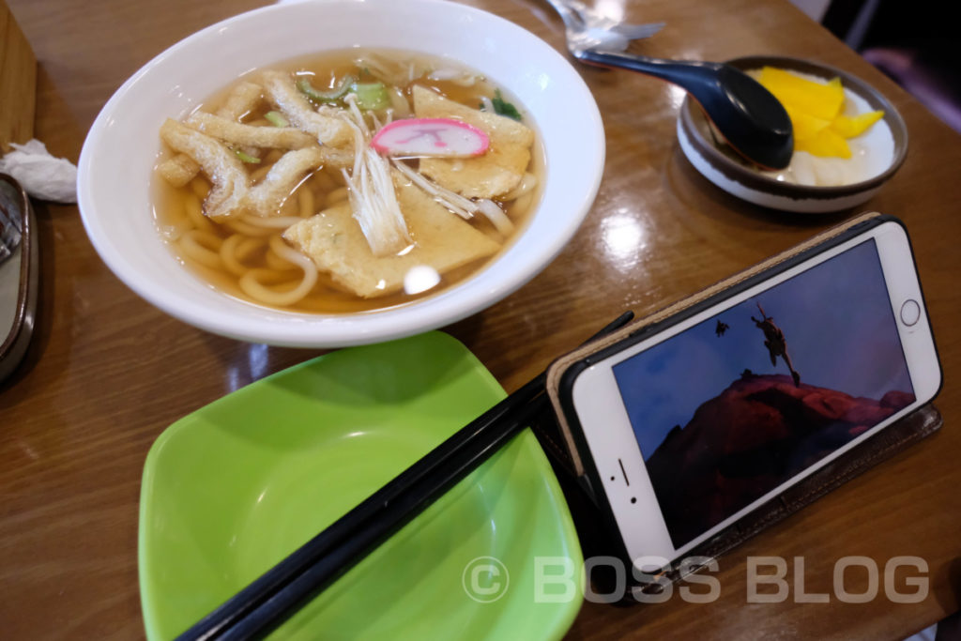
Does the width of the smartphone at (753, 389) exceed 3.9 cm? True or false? True
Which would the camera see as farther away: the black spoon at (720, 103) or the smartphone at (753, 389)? black spoon
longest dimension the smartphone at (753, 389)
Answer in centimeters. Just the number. 12.8
